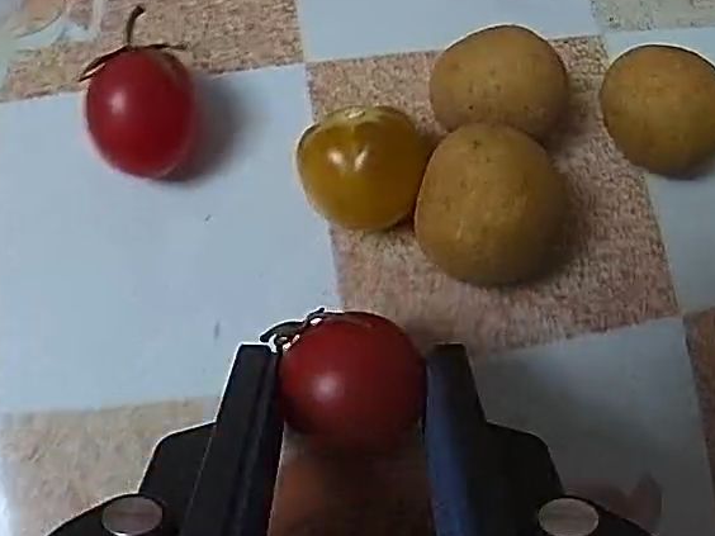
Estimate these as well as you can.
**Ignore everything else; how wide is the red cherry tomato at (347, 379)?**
2.2 cm

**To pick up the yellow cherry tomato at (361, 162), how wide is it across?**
2.2 cm

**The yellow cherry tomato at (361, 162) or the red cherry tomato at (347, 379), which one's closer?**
the red cherry tomato

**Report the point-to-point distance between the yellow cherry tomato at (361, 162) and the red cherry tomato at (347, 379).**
3.8 cm

